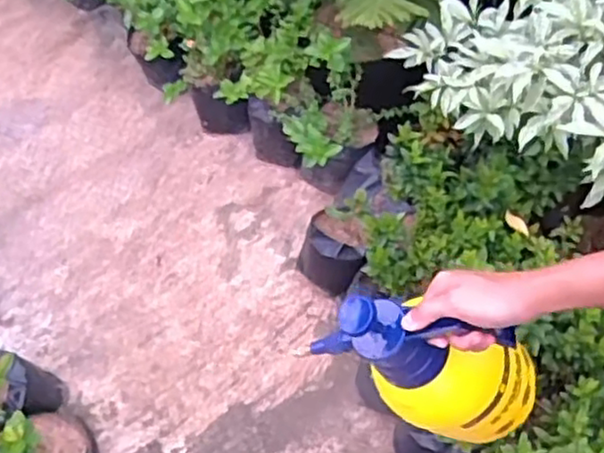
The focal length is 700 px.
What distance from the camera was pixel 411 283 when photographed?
1237mm

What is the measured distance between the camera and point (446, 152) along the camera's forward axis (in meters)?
1.349

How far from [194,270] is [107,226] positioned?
9.97 inches

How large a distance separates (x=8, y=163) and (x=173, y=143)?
399 mm

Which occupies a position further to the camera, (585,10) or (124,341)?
(124,341)

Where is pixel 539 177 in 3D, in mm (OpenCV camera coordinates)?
(435, -89, 1271)

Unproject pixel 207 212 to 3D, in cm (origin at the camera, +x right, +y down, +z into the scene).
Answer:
(-20.5, -2.9, 154.5)

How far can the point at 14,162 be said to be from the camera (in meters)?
1.718

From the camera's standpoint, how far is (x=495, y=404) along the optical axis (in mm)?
657

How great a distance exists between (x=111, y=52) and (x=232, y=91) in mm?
653

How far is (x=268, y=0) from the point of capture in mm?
1457

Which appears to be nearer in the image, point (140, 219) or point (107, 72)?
point (140, 219)

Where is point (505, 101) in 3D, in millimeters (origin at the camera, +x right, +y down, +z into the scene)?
(320, -196, 1095)

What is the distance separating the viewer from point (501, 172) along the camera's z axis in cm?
130.1

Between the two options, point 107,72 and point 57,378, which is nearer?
point 57,378

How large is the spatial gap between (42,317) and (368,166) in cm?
72.6

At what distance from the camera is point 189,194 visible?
5.188 feet

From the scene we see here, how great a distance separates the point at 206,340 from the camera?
4.443ft

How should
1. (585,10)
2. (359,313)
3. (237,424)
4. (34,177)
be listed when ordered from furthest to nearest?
(34,177), (237,424), (585,10), (359,313)

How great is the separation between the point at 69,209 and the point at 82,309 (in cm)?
28.9

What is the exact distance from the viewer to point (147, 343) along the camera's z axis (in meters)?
1.355

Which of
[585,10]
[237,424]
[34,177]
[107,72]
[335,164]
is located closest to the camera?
[585,10]

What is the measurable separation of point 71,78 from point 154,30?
1.224 feet
